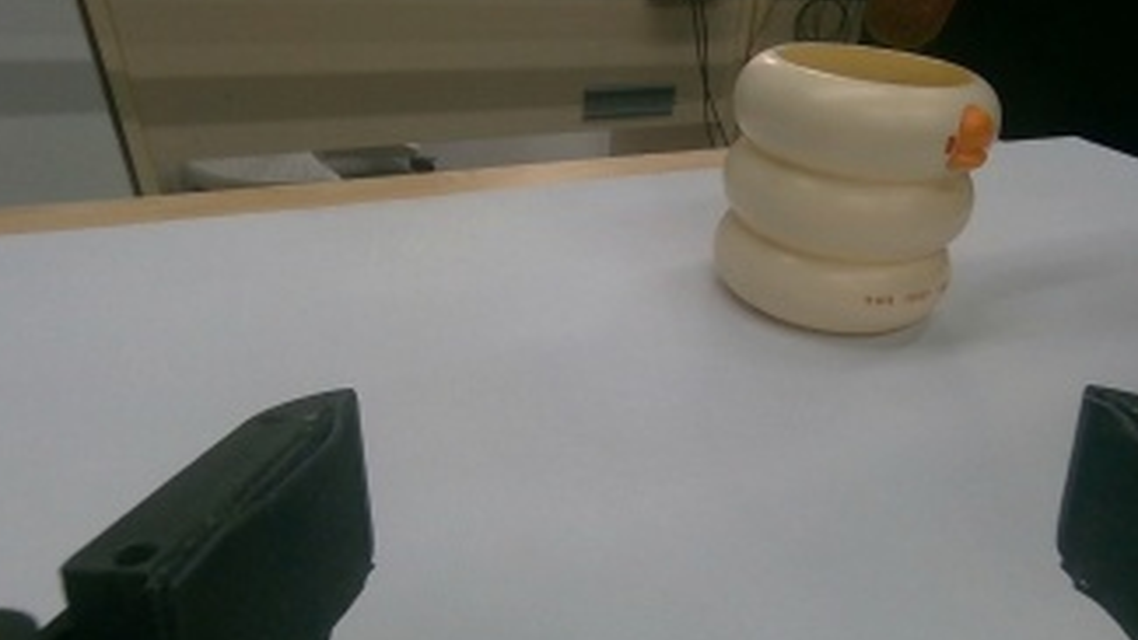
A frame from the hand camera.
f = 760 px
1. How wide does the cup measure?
about 0.096 m
